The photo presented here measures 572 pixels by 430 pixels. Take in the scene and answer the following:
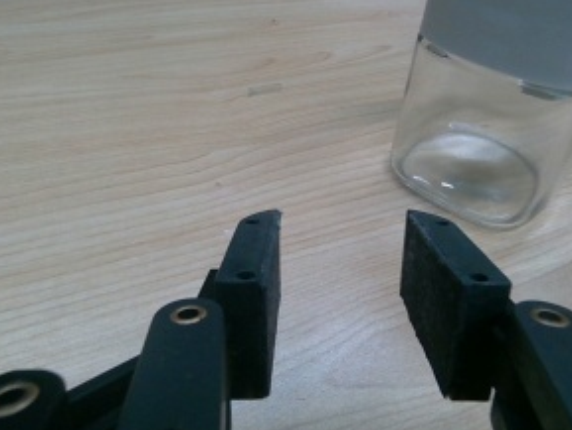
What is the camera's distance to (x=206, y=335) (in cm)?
6.5

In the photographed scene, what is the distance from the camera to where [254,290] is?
0.251 feet

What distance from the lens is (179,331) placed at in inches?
2.59

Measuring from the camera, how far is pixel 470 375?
7.8cm

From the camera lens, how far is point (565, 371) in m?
0.056

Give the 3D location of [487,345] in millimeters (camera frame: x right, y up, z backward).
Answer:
(37, -24, -76)

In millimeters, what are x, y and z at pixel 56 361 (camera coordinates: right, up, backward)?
(-93, -60, -176)

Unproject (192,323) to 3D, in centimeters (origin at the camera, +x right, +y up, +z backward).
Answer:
(-1.5, -1.7, -6.8)

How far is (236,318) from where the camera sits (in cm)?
7.8

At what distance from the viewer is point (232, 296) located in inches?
3.02

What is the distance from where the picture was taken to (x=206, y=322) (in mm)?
68

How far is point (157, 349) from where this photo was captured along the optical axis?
6.2cm
